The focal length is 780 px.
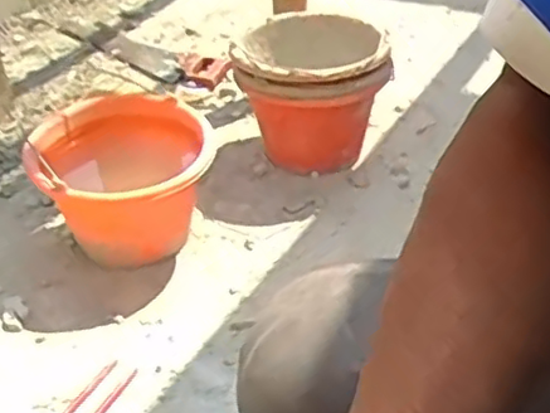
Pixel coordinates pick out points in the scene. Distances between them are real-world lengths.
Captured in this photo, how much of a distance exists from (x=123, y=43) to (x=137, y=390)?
107.2cm

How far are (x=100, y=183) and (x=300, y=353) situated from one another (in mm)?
885

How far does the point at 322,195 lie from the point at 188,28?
2.741 ft

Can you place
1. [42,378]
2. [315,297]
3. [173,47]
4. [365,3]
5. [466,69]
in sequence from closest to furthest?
[315,297] < [42,378] < [466,69] < [173,47] < [365,3]

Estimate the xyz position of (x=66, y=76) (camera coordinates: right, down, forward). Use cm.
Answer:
(-44.3, -27.6, 167.7)

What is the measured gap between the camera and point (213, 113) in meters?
1.51

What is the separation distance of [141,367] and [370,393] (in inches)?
28.11

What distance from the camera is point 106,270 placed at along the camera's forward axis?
1.10 m

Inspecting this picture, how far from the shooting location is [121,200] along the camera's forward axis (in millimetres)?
1021

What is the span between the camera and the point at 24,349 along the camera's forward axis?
0.99 metres

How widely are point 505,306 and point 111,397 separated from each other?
0.72 m

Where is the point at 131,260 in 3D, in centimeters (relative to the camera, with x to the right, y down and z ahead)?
(-20.4, 7.6, 112.0)

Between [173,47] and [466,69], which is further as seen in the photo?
[173,47]

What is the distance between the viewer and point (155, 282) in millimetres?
1111

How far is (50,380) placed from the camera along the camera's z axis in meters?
0.94

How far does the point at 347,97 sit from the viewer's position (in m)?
1.19

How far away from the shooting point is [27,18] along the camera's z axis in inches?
76.84

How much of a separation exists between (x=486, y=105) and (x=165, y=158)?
3.203ft

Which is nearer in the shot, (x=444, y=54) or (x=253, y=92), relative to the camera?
(x=253, y=92)

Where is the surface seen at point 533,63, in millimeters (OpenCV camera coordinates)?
(86, -48, 256)

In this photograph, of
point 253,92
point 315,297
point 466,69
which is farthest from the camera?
point 466,69

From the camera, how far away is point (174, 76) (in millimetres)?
1664

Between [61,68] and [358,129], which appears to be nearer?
[358,129]
